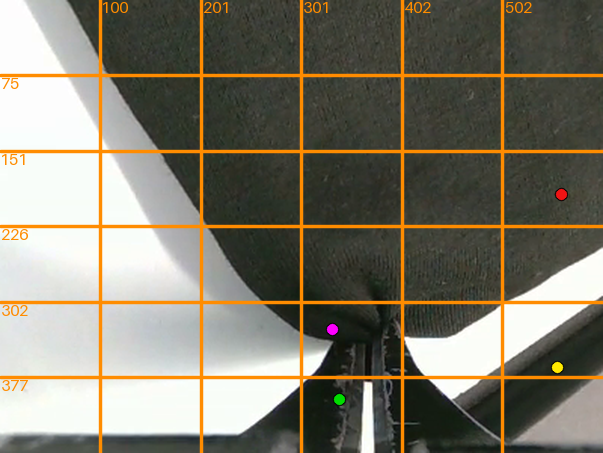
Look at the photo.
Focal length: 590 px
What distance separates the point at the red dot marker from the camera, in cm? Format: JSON {"answer_cm": 16.6}
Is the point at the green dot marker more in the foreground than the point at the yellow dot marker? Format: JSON {"answer": true}
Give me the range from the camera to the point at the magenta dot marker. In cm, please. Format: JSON {"answer_cm": 14.6}
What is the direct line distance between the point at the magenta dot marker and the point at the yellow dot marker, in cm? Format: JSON {"answer_cm": 11.4}
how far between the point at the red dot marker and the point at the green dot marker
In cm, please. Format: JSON {"answer_cm": 10.9}
